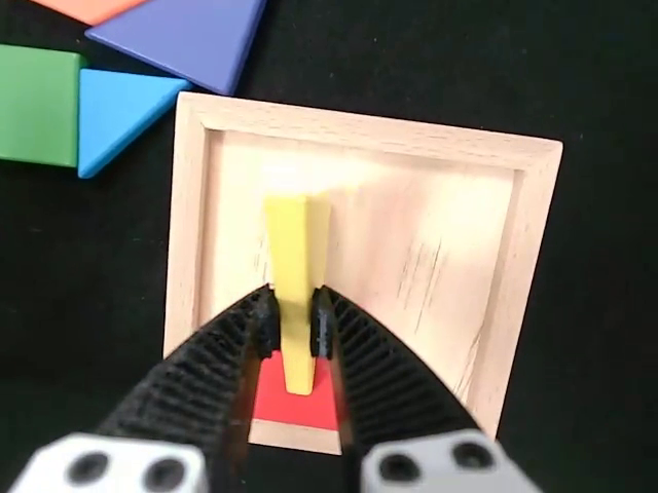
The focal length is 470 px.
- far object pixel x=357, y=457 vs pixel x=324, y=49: Pixel x=324, y=49.
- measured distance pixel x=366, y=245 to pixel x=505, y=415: 8.5 centimetres.
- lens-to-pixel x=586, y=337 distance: 16.9 centimetres.
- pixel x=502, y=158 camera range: 15.6 centimetres.
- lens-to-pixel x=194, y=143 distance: 15.6 centimetres.
